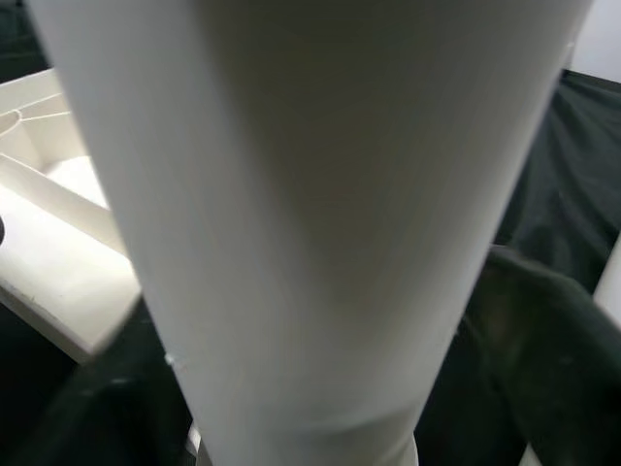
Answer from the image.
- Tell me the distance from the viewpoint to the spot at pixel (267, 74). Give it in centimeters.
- 3.9 centimeters
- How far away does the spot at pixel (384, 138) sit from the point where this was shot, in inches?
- 1.7 inches
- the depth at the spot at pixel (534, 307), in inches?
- 2.6 inches
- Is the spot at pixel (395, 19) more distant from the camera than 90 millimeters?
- no
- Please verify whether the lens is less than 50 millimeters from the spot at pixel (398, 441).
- no
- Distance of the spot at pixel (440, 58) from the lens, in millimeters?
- 40 millimeters
